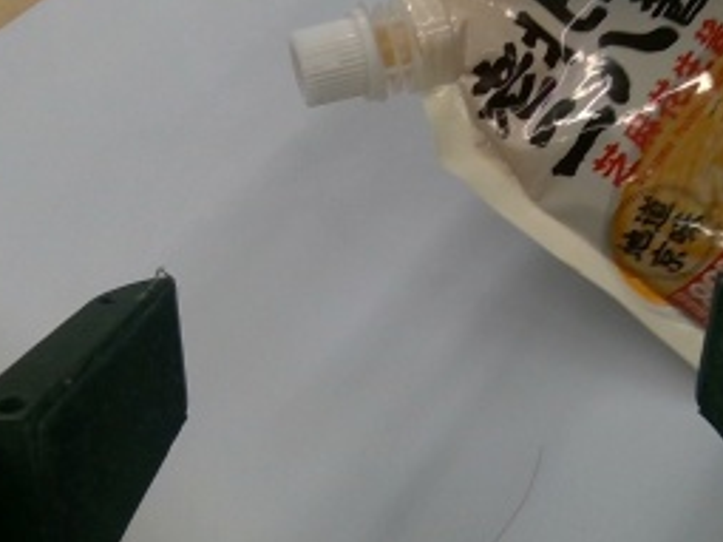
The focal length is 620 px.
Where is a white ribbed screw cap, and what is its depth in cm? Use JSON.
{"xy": [333, 49], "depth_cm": 13.9}
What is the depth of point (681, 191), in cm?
14.9
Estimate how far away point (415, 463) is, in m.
0.175
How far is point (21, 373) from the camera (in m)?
0.069
